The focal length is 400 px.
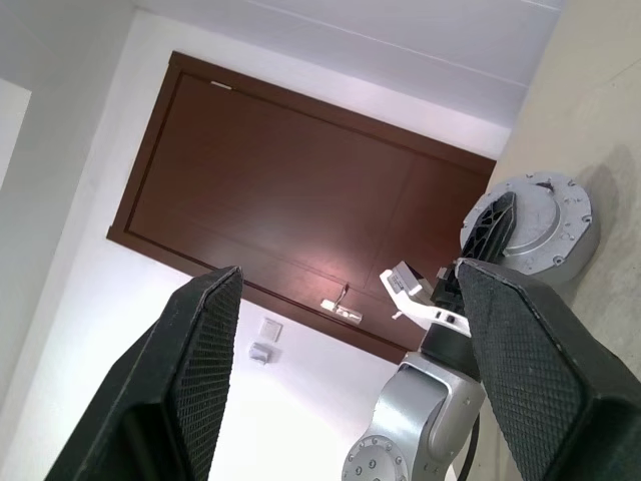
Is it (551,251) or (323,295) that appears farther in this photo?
(323,295)

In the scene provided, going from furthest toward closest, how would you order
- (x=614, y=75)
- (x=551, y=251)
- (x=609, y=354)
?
(x=614, y=75)
(x=551, y=251)
(x=609, y=354)

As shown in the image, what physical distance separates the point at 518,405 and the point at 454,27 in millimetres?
987

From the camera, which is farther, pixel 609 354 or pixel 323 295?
pixel 323 295

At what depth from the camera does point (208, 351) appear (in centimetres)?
7.4

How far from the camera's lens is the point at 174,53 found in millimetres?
1358

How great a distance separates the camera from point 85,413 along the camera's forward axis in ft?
0.193

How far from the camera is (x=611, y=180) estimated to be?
10.28 inches

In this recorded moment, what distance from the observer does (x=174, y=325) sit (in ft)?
0.228

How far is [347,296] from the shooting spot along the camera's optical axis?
1291 mm

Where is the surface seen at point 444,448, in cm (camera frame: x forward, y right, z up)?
(24.0, 7.9, -12.7)

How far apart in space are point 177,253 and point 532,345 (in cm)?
143.6

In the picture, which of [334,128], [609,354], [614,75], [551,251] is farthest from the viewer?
[334,128]

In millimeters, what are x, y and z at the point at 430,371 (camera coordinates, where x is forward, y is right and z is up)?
(256, 75, -85)

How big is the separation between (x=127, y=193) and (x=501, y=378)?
153.4cm

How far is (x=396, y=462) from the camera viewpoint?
23.6 centimetres

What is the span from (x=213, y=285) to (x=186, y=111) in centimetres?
142.6

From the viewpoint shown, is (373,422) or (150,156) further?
(150,156)

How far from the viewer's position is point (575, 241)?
245 millimetres

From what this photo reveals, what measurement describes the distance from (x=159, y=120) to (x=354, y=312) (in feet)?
3.086

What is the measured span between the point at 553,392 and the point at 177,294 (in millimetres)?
69

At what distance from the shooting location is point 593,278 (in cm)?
24.1

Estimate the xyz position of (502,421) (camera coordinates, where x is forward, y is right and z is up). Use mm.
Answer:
(80, 38, -37)
